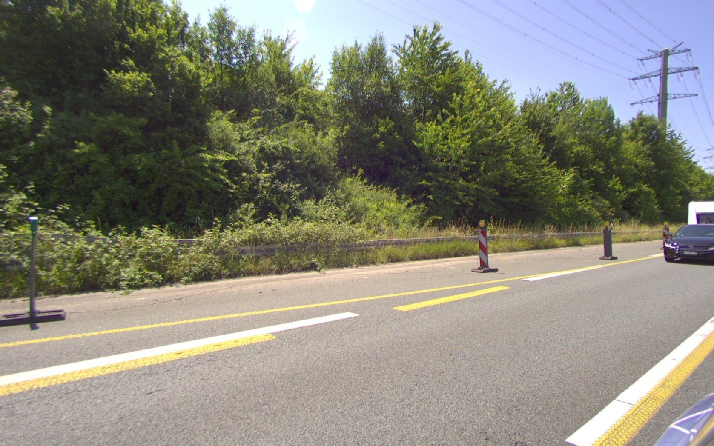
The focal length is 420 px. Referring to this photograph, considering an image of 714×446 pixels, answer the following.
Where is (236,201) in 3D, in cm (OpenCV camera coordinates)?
(-429, -73, 1491)

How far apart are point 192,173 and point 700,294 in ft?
43.9

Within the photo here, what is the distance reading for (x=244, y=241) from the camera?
11.9 metres

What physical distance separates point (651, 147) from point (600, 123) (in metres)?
13.6

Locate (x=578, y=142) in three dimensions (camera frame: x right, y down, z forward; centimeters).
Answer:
(2285, -803, 4426)

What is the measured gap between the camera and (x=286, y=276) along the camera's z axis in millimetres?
10939

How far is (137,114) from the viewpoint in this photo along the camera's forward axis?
14036 millimetres

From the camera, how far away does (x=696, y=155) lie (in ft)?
243

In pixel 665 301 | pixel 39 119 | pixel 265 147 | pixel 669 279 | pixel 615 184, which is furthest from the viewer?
pixel 615 184

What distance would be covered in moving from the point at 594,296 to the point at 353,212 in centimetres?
1090

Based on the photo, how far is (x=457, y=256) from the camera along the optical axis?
57.0ft

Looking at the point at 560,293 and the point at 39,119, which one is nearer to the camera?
the point at 560,293

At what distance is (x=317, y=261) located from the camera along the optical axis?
40.3 ft

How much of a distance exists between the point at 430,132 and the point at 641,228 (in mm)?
23498

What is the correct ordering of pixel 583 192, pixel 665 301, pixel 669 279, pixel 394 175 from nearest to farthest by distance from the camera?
pixel 665 301 → pixel 669 279 → pixel 394 175 → pixel 583 192

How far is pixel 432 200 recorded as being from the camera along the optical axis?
24.0 metres

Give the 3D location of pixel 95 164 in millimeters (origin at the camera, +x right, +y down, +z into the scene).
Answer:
(-7533, -1627, 11932)

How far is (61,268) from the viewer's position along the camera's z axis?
8.46 metres

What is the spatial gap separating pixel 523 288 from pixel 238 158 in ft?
36.1

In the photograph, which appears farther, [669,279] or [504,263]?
[504,263]

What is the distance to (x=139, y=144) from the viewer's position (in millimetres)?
13467

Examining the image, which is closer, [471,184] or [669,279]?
[669,279]

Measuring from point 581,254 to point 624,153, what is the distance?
4299cm
